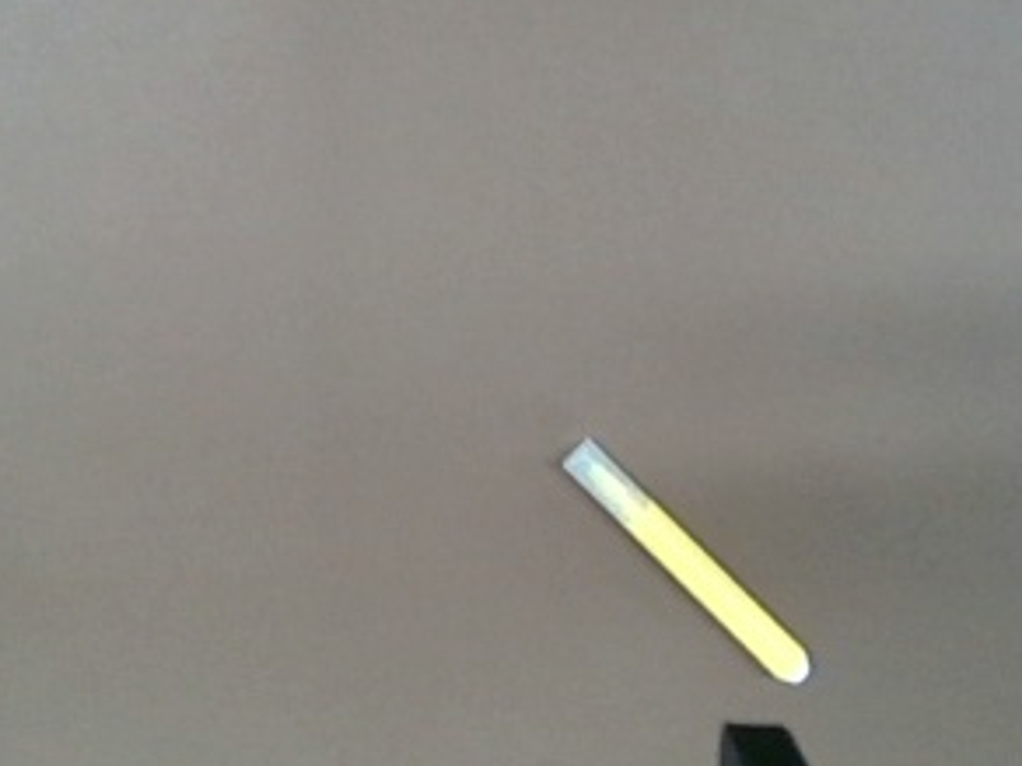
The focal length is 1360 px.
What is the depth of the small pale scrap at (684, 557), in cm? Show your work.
Real size ≈ 13.4 cm
Opposite edges: (575, 449), (803, 676)
Apparent size = √((803 − 575)² + (676 − 449)²) = 322 px
Distance from the camera = focal length × real size / apparent size = 1360 × 13.4 / 322 = 56.6 cm
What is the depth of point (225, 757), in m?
0.565
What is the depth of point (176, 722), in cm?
56.3
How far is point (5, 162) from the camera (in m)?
0.536
